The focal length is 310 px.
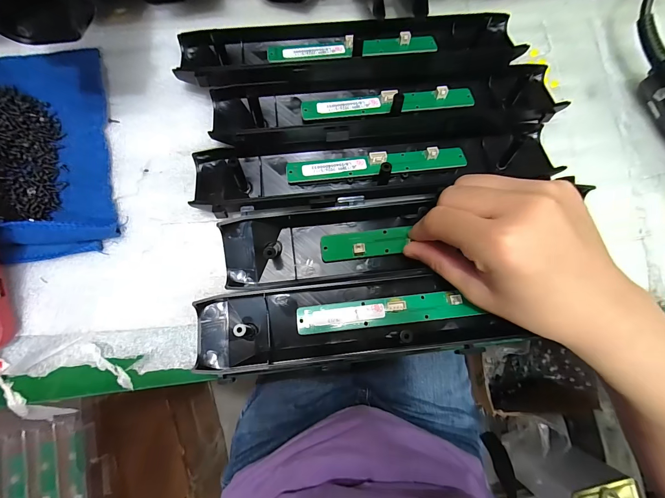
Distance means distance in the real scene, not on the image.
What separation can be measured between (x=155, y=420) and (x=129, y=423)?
0.08m

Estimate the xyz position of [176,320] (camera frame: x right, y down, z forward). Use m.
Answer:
(-0.111, 0.051, 0.220)

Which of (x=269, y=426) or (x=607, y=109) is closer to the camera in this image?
(x=607, y=109)

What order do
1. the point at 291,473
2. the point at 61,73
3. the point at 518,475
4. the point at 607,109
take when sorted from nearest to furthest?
the point at 61,73 → the point at 607,109 → the point at 291,473 → the point at 518,475

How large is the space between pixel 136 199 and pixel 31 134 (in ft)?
0.28

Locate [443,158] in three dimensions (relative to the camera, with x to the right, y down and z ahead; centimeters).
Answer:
(8.7, -7.1, 24.2)

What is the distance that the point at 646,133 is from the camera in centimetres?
26.4

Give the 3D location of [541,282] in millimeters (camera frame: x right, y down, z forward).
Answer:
(100, 16, 148)

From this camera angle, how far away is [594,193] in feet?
0.82

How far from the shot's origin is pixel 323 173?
234mm

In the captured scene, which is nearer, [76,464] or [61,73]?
[61,73]

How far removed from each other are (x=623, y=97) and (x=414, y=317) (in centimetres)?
27.1

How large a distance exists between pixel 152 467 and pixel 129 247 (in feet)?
1.79

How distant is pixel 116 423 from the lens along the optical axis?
20.26 inches

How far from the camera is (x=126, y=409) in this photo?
55.1 centimetres

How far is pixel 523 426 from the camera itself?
88.3cm

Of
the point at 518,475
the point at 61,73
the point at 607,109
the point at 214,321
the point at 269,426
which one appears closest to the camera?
the point at 214,321

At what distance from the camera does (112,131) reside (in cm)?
23.9

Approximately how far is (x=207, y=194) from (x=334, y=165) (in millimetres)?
98

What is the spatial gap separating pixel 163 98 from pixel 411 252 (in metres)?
0.23

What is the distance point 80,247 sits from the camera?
0.22 metres

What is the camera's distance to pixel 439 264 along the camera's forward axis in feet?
0.66

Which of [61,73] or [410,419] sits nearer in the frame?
[61,73]
